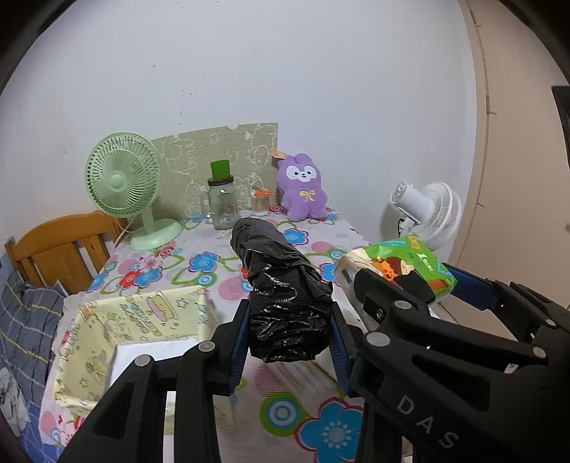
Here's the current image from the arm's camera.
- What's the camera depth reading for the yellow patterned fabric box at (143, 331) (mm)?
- Roughly 244 mm.
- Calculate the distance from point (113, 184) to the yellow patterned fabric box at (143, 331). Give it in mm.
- Roughly 350 mm.
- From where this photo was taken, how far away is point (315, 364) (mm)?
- Roughly 257 mm.
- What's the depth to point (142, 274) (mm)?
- Roughly 428 mm.
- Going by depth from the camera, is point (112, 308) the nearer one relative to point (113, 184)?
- Yes.
